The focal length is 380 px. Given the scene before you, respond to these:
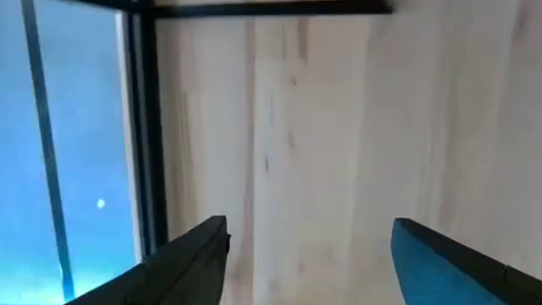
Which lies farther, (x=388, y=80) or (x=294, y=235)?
(x=294, y=235)

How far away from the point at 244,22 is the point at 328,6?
0.068m

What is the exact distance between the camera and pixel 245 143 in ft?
1.049

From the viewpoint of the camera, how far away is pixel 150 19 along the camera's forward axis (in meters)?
0.328

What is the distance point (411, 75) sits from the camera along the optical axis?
0.258 meters

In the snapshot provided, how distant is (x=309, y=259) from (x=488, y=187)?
150mm

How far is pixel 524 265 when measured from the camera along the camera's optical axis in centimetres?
24.9

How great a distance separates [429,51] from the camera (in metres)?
0.251

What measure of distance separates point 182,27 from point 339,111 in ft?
0.500

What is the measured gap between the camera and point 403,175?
272mm

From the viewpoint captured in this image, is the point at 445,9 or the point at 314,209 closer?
the point at 445,9

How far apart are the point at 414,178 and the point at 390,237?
0.051 m

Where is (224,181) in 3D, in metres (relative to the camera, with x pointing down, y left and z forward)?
(0.027, 0.041, 0.335)

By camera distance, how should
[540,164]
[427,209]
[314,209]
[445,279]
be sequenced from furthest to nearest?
[314,209], [427,209], [540,164], [445,279]

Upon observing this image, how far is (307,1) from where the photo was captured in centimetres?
27.7

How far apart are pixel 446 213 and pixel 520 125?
0.076m

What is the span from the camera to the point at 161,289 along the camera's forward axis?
63 millimetres

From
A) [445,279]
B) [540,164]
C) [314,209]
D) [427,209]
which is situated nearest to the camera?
[445,279]

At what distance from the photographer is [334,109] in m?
0.284

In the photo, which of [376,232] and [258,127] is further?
[258,127]

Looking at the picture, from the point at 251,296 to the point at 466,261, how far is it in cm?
29.9

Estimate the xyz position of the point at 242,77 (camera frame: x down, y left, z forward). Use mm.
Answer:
(-61, 23, 310)

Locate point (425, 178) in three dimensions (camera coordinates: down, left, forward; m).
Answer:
(0.019, -0.112, 0.266)
